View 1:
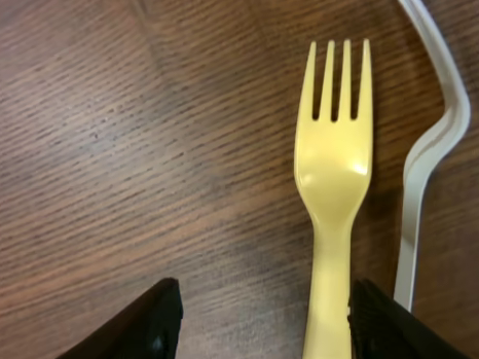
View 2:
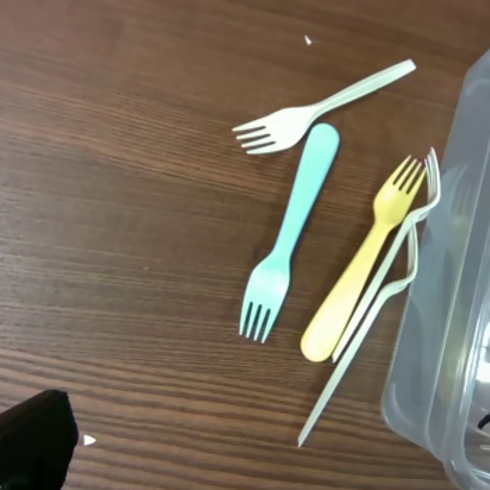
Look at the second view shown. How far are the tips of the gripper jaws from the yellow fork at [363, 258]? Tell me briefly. About 22.0cm.
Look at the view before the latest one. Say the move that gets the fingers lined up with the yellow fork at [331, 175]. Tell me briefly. Translate 2.2cm to the right and 2.4cm up.
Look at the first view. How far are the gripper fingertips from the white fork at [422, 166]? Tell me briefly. It measures 6.8cm.
